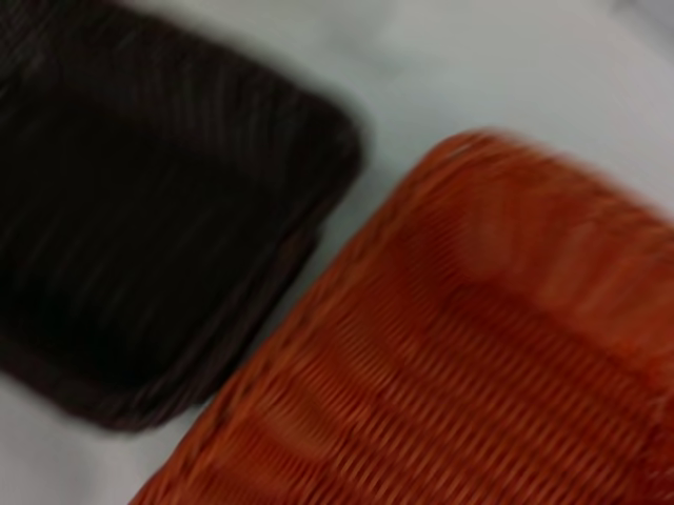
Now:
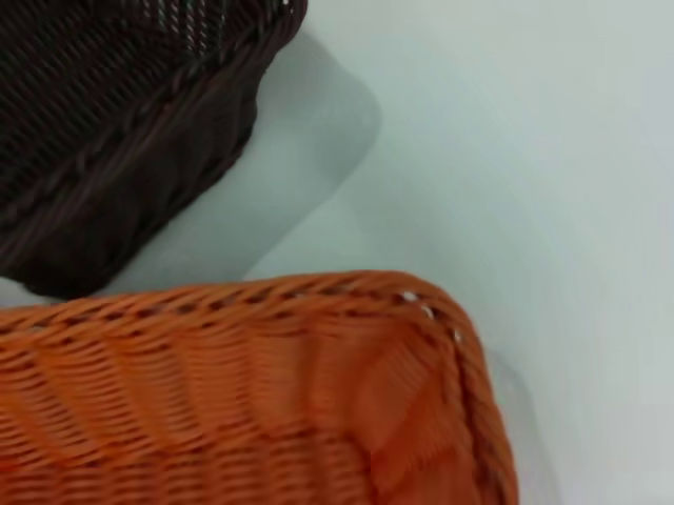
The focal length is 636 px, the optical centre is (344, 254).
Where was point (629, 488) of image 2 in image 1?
out of view
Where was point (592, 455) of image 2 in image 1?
out of view
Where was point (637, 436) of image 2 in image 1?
out of view
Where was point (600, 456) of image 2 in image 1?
out of view
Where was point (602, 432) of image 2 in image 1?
out of view
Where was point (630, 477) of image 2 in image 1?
out of view
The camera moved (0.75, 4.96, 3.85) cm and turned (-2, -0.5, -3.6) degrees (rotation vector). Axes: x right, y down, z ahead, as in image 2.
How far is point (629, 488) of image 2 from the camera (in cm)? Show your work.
Match in image 1: out of view, so can't triangulate
Estimated depth ≈ 27.0 cm
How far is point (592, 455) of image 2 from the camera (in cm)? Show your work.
Match in image 1: out of view, so can't triangulate
Estimated depth ≈ 27.6 cm
